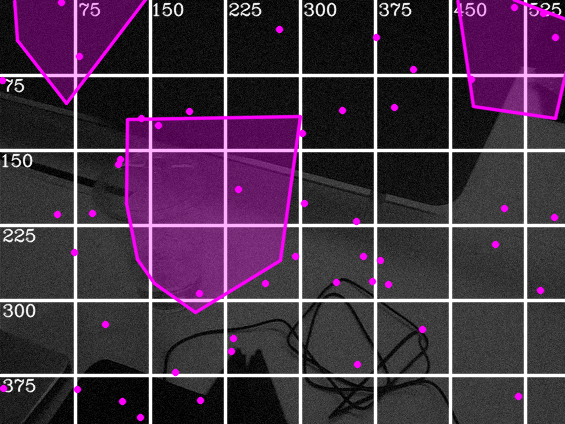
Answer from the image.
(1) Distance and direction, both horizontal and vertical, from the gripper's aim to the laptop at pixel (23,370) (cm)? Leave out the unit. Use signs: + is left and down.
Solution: 21.9, 21.2
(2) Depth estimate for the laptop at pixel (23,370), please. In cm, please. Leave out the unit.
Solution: 34.0
